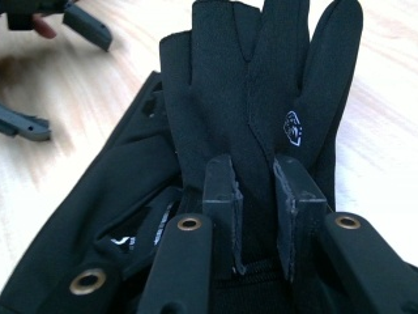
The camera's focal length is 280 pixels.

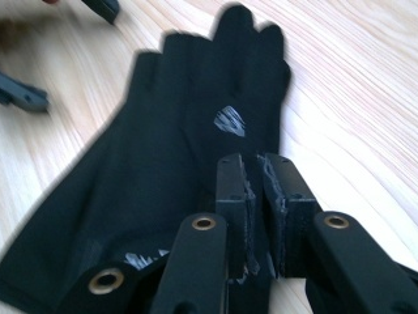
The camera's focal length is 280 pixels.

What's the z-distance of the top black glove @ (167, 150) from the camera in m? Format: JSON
{"estimate_m": 0.161}

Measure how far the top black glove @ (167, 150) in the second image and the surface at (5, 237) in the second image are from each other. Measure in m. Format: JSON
{"estimate_m": 0.105}

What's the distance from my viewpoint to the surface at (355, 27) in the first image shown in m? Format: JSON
{"estimate_m": 0.102}

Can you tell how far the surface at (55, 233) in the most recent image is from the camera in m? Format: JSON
{"estimate_m": 0.147}

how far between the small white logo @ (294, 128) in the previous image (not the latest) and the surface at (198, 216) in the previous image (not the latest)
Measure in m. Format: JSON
{"estimate_m": 0.059}

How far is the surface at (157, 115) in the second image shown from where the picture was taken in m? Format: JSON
{"estimate_m": 0.176}

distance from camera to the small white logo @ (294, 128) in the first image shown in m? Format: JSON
{"estimate_m": 0.110}

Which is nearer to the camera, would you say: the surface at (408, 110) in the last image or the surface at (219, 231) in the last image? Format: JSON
{"estimate": "surface at (219, 231) in the last image"}

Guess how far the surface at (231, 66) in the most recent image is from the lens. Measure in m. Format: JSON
{"estimate_m": 0.194}

